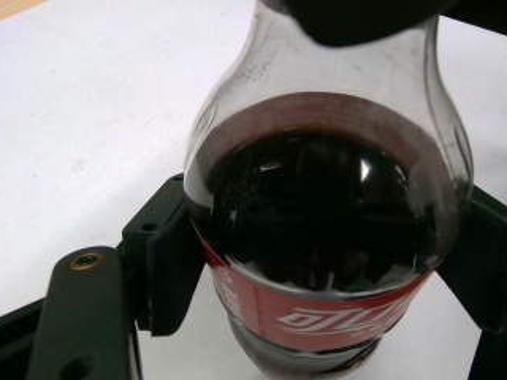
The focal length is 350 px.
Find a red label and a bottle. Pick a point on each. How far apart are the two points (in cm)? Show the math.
Red label: at (308, 323), depth ≈ 7.9 cm
Bottle: at (328, 162), depth ≈ 6.5 cm
Gap across the image ≈ 3.6 cm
Depth gap = 7.9 - 6.5 = 1.4 cm
Distance = √(gap across the image² + depth gap²) = √(3.6² + 1.4²) = 3.9 cm
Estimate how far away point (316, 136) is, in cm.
6.5
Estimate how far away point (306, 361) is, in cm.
9.8
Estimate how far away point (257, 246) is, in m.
0.070
